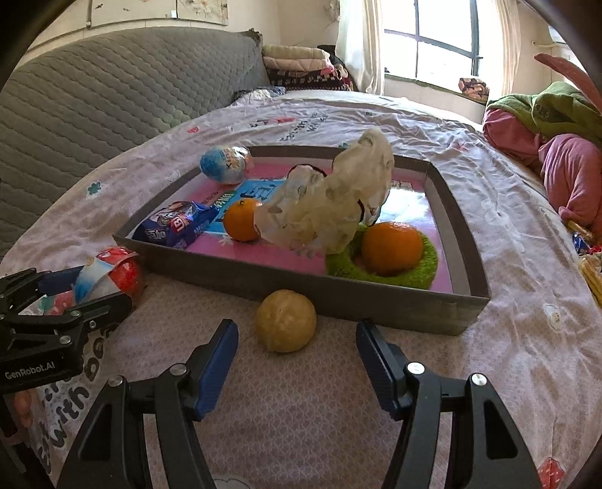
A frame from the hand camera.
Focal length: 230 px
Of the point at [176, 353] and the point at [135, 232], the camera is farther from the point at [135, 232].
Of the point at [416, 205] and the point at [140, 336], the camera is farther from the point at [416, 205].
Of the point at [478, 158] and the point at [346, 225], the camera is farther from the point at [478, 158].
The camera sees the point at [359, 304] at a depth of one hundred twenty-three millimetres.
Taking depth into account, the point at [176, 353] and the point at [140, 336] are thirty-six millimetres apart.
